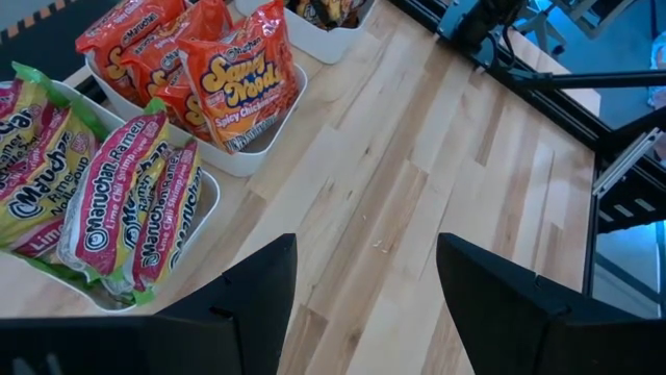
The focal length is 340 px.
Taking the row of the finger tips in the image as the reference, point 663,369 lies below it.
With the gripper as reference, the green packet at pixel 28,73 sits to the left.
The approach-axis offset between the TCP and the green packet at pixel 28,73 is 181 millimetres.
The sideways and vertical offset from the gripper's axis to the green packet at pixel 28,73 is 253 millimetres to the left and 53 millimetres up.
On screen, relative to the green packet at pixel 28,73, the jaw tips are lower.
